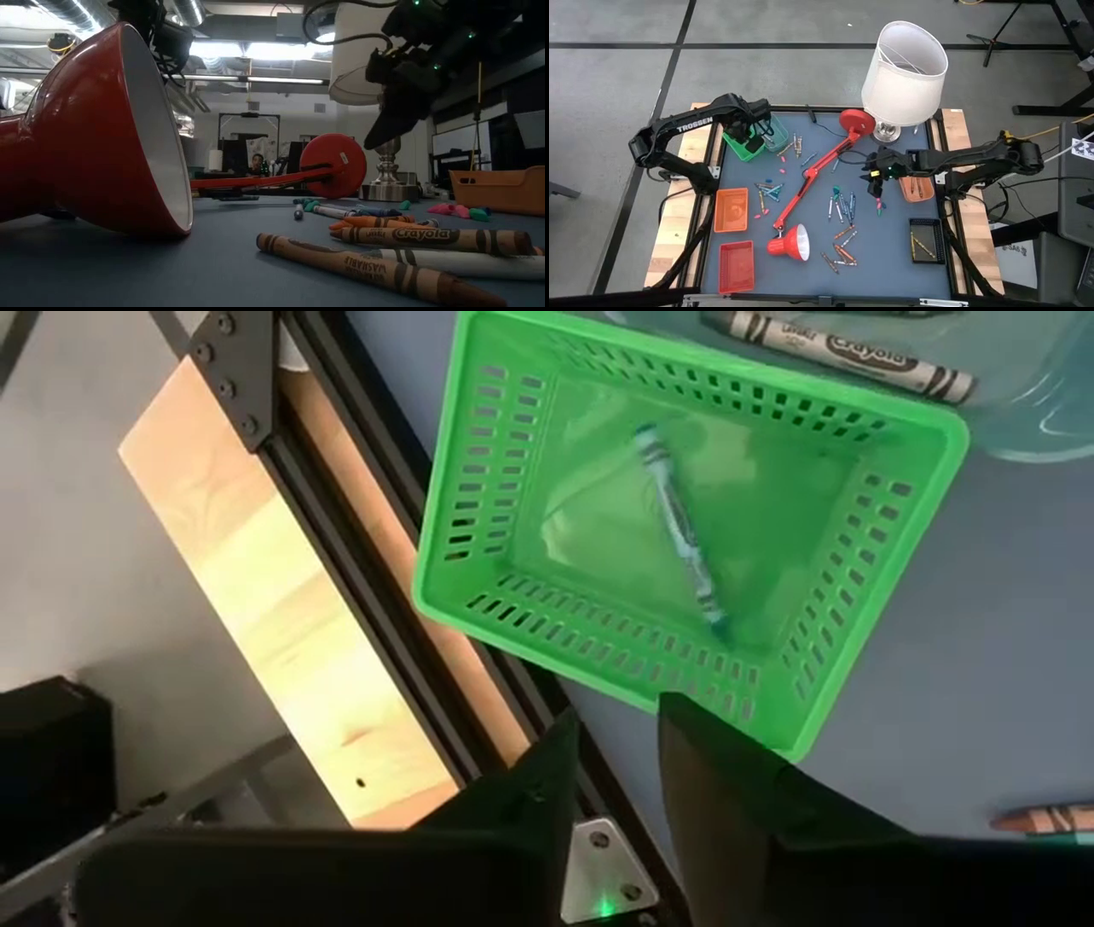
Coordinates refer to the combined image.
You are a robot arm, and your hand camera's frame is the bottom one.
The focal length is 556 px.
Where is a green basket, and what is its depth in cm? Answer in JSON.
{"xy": [511, 604], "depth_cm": 23.0}
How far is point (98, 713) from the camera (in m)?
1.631
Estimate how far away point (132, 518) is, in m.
1.408
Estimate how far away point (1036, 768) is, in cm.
20.5
